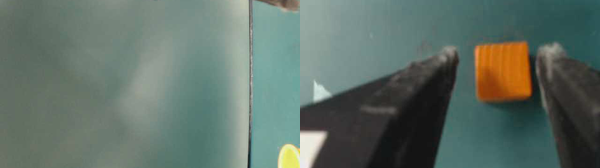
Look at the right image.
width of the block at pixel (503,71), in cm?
Just about 2.5 centimeters.
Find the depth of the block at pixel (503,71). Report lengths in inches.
The depth is 7.2 inches.
